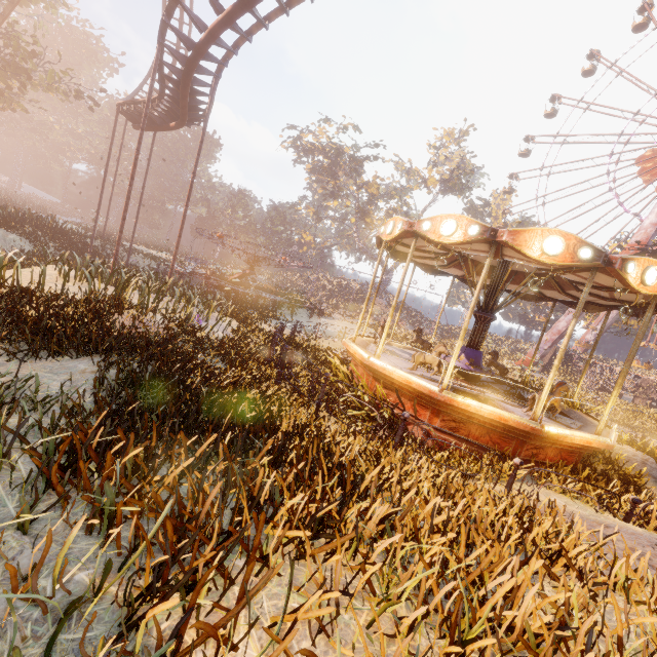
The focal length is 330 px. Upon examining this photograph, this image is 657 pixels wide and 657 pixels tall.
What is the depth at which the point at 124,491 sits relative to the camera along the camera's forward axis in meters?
2.44

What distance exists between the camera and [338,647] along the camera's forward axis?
1364 mm

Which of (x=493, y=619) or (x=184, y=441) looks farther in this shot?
(x=184, y=441)

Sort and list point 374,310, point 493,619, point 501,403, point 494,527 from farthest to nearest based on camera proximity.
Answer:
point 374,310 → point 501,403 → point 494,527 → point 493,619

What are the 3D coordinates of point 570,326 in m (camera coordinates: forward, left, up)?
(6.66, -4.90, 0.03)

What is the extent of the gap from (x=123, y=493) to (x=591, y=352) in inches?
503

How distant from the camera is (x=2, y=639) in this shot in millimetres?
1284

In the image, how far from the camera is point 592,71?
141ft

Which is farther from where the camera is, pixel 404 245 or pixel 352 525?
pixel 404 245

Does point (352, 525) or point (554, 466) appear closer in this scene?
point (352, 525)

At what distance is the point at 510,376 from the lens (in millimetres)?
30703

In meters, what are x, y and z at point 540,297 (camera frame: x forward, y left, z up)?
(12.63, -8.15, 1.20)

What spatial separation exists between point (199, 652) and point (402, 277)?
7798mm

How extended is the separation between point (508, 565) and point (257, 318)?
1608 centimetres

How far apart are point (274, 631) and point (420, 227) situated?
25.5 ft

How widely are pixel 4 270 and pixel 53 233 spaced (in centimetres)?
1538

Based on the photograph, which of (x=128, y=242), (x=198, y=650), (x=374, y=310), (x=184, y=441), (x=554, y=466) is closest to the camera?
(x=198, y=650)

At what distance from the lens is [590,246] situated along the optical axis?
624 cm

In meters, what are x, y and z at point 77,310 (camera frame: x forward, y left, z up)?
(7.05, 5.39, 0.39)

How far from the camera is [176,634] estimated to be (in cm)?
138

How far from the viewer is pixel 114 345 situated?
5906mm

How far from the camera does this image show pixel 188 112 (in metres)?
16.2

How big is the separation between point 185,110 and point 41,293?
11.5 metres
